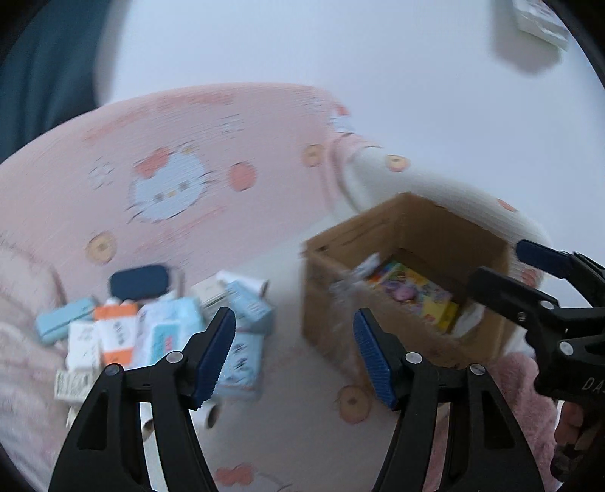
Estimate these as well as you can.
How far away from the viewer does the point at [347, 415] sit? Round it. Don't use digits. eleven inches
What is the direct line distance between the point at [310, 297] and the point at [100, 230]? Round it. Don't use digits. seventeen inches
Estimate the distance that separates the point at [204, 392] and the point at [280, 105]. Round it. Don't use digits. twenty-four inches
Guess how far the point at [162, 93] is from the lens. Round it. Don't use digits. thirteen inches
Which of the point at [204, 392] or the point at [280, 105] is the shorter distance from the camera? the point at [204, 392]
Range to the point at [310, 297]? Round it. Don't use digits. twelve inches
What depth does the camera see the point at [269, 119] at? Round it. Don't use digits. twenty inches
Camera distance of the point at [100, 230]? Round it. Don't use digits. thirteen inches
